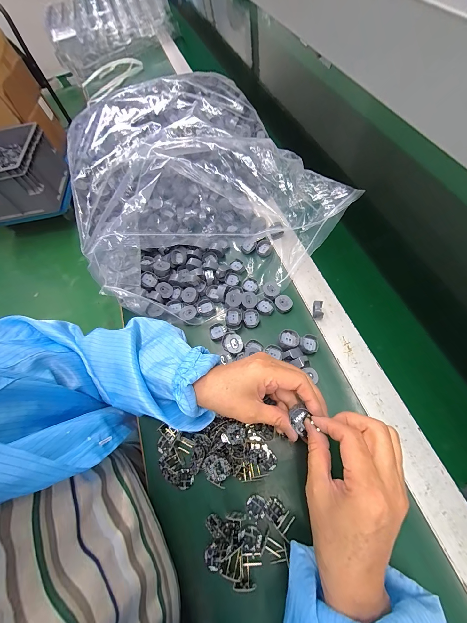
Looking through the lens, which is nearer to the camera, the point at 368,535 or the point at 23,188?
the point at 368,535

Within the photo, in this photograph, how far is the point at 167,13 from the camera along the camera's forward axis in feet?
2.909

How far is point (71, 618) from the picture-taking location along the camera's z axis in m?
0.177

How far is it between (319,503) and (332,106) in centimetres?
194.9

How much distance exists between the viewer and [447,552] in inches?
10.37

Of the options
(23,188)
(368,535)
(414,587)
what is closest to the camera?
(368,535)

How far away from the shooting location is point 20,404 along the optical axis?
248mm

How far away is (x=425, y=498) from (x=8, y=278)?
201.8 centimetres

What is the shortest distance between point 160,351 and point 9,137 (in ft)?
6.225

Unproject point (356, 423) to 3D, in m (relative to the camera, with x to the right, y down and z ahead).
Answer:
(0.111, 0.101, 0.228)

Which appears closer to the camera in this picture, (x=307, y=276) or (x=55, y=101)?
(x=307, y=276)

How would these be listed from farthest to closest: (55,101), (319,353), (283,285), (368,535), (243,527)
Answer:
(55,101), (283,285), (319,353), (243,527), (368,535)

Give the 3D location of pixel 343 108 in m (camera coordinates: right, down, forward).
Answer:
(0.652, -1.210, 1.504)

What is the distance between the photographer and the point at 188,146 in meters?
0.457

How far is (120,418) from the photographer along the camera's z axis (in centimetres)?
34.3

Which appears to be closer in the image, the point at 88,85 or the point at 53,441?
the point at 53,441

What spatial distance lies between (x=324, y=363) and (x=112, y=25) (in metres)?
1.330

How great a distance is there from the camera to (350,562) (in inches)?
7.09

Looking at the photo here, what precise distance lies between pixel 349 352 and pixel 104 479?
0.340 meters

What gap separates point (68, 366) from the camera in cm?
30.9

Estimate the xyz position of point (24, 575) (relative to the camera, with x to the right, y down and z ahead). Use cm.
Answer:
(-15.4, 19.4, 18.6)

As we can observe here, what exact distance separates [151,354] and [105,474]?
13.3 cm

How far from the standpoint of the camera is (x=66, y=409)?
0.982 feet
